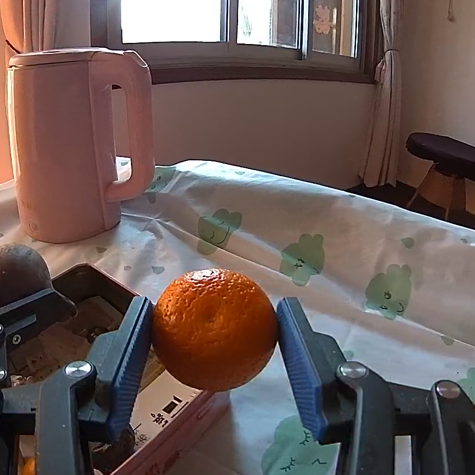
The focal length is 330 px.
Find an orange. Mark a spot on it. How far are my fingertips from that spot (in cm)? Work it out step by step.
Where the fingertips would meet: pixel (215, 310), depth ≈ 12.9 cm
Orange: pixel (213, 326), depth ≈ 10.3 cm
Forward = object depth − fingertip depth = 10.3 − 12.9 = -2.6 cm
Right of the fingertips ≈ -0.1 cm
Down from the fingertips ≈ -0.2 cm
Total distance = √(forward² + right² + down²) = √((-2.6)² + (-0.1)² + (-0.2)²) = 2.6 cm
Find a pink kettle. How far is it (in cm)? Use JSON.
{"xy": [71, 189], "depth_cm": 34.7}
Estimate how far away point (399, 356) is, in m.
0.221
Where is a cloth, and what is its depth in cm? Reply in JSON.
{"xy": [424, 299], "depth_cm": 25.5}
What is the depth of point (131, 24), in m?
1.061
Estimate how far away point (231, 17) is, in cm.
123.6
